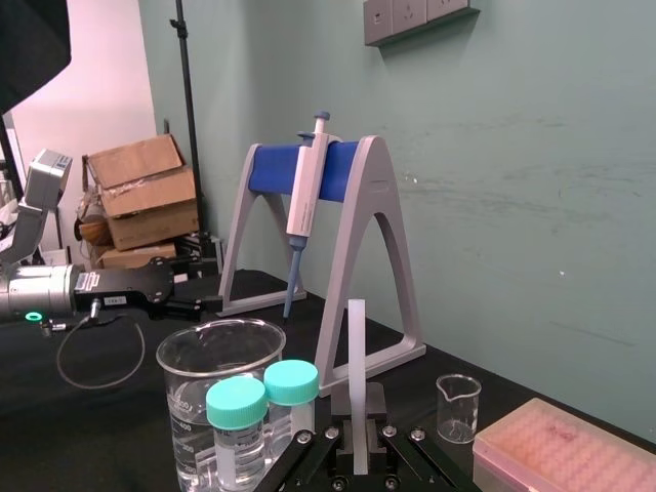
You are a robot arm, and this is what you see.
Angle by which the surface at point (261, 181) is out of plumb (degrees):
17 deg
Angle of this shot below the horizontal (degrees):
12 deg
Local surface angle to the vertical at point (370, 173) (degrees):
1 deg
